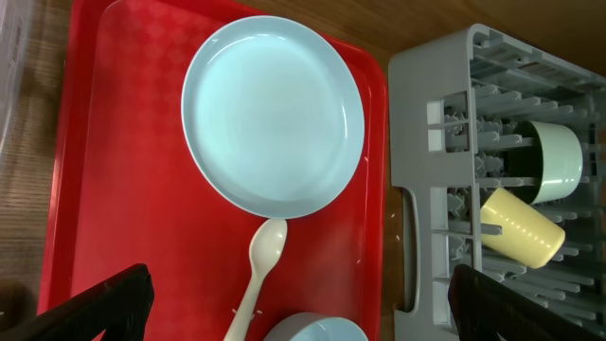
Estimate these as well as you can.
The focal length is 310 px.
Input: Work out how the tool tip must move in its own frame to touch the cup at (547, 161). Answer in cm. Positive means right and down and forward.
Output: (29.5, 7.8, 26.4)
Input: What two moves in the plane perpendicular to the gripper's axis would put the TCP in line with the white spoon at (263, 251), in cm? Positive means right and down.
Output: (-3.5, 11.4)
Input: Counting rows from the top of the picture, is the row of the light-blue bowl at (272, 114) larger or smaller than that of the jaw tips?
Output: Smaller.
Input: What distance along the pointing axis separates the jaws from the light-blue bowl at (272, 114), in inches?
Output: 8.6
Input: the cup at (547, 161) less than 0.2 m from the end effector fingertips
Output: No.
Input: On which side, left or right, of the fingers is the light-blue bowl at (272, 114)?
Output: left
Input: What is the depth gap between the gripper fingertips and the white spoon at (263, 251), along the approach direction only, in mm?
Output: 146
